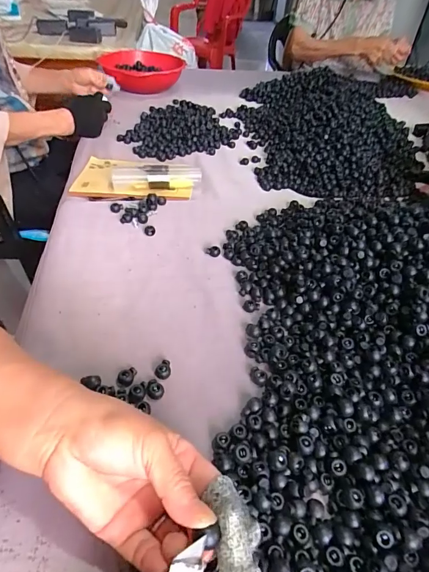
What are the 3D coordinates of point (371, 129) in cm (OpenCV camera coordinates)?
(35.4, -35.3, 81.4)

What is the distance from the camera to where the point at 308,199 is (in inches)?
26.10

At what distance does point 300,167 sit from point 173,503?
664 mm

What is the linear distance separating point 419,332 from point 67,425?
0.343 metres

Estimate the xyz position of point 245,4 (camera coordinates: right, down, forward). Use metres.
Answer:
(0.200, -1.824, 2.343)

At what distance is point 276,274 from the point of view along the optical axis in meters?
0.472

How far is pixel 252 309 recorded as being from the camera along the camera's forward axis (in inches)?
17.45

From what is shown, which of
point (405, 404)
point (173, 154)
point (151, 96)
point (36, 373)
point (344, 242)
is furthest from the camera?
point (151, 96)

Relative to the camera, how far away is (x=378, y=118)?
2.796 ft

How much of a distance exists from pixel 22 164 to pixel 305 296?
716 mm

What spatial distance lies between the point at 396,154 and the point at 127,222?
0.647m

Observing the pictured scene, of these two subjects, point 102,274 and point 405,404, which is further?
point 102,274

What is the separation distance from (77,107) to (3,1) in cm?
182.3

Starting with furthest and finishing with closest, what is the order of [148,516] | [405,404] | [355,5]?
1. [355,5]
2. [405,404]
3. [148,516]

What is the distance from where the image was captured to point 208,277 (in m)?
0.491

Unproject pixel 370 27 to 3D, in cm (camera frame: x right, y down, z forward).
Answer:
(61.1, -101.4, 142.0)

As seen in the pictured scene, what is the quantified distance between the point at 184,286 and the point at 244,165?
0.420 m

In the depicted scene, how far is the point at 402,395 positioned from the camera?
0.354m

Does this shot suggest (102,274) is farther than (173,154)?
No

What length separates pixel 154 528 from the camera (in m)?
0.238

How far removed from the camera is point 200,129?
33.50 inches

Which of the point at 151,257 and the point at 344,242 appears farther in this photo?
the point at 151,257

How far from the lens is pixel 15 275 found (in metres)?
1.247
